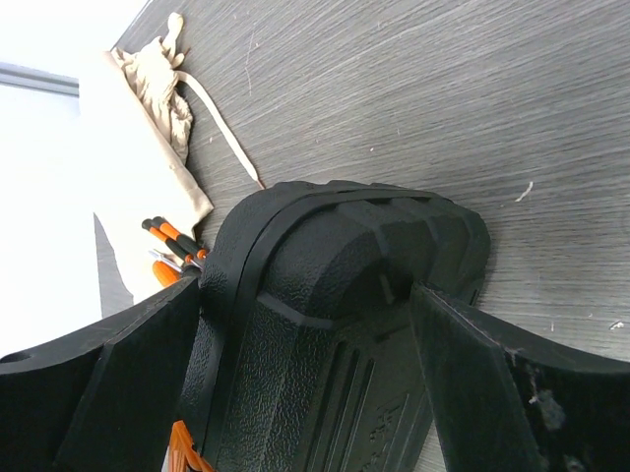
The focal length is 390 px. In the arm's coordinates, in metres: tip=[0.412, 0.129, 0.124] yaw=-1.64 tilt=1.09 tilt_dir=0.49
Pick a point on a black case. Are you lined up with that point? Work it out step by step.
Black case: at (305, 376)
Spot straight below the gripper: (304, 286)
Offset right in the image ≈ 0.026 m
Offset up in the image ≈ -0.021 m
Image right, in the arm's axes = (cos(yaw), sin(yaw)) = (cos(-1.64), sin(-1.64)) = (-0.069, -0.998)
Image up, in the arm's axes = (-sin(yaw), cos(yaw)) = (0.998, -0.069)
Move = offset right × image right + offset up × image up = 0.026 × (-0.069, -0.998) + (-0.021) × (0.998, -0.069) = (-0.023, -0.024) m
Target = tip + move = (0.412, 0.129) + (-0.023, -0.024) = (0.389, 0.105) m
Length of the move = √((-0.023)² + (-0.024)²) = 0.033 m
Lined up (within 0.02 m)? 0.033 ≥ 0.02, so no
